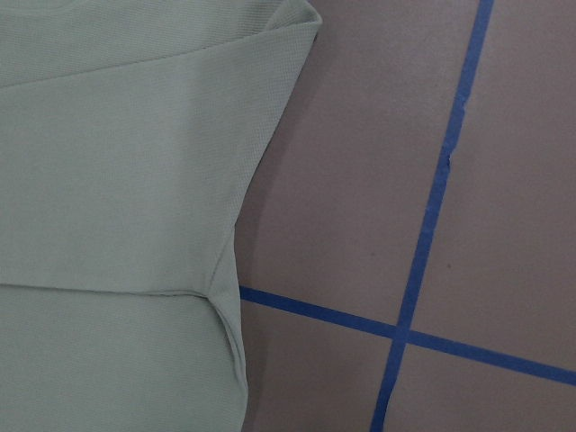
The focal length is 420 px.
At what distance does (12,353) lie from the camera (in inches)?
12.93

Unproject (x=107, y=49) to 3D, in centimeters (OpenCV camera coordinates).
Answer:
(-14.5, -13.2, 33.2)

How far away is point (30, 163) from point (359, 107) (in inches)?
10.37

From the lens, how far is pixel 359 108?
1.026ft

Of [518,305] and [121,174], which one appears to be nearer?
[518,305]

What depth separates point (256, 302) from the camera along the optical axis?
31.5cm

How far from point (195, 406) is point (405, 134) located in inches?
10.16

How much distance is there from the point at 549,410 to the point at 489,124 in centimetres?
21.0

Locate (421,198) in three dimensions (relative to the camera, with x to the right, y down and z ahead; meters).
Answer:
(0.098, -0.012, 0.307)

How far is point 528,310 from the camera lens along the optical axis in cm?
29.9

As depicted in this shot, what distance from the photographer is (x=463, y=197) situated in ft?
0.999

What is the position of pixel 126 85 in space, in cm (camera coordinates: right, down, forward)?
(-12.8, -10.1, 32.8)

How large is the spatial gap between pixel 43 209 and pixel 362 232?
25.0cm

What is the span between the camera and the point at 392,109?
31.0 cm

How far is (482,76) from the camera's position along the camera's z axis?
30.5 cm

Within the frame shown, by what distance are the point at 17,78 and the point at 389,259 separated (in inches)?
12.98

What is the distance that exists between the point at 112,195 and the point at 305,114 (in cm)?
16.3

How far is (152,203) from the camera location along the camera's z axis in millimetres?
322

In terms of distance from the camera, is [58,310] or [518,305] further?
[58,310]

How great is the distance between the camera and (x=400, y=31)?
0.312m
